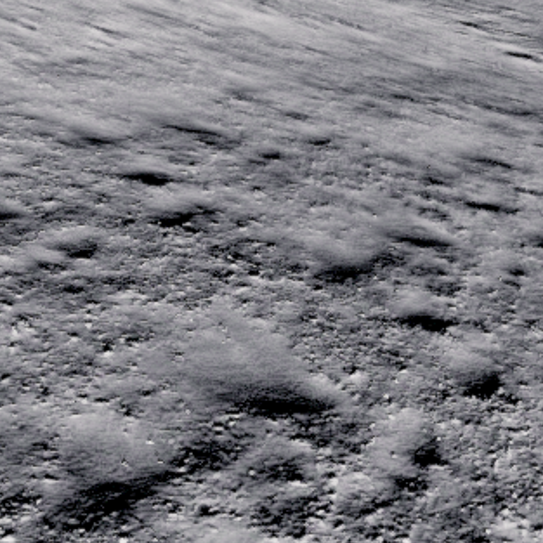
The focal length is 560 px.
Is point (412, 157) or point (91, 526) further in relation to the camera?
point (412, 157)

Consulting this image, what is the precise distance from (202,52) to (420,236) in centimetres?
699

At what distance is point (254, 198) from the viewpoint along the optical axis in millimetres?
8007

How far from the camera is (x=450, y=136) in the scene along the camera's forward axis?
11972mm

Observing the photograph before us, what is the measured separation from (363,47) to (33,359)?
546 inches

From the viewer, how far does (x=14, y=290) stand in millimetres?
5369

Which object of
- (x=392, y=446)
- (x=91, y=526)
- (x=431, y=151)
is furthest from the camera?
(x=431, y=151)

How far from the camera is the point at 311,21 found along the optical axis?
16878mm

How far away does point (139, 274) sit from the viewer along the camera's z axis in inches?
236

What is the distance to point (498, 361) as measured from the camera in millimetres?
6137

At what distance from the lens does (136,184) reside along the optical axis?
24.9 ft

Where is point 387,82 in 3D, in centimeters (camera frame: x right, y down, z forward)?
(274, -431, 1410)

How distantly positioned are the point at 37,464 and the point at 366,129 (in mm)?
9132

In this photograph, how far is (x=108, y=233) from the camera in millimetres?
6517

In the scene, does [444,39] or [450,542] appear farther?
[444,39]

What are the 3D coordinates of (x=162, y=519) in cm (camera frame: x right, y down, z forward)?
(-78, 178, 372)

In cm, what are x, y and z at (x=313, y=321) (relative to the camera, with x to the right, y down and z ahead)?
(45, 58, 599)

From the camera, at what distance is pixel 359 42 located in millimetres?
16387

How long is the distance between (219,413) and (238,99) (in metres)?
7.64

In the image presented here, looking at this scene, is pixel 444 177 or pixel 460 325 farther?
pixel 444 177

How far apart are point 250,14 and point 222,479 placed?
14.3 meters

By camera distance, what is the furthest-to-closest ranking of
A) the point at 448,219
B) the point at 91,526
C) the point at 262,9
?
1. the point at 262,9
2. the point at 448,219
3. the point at 91,526

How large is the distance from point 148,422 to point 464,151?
9.17 m
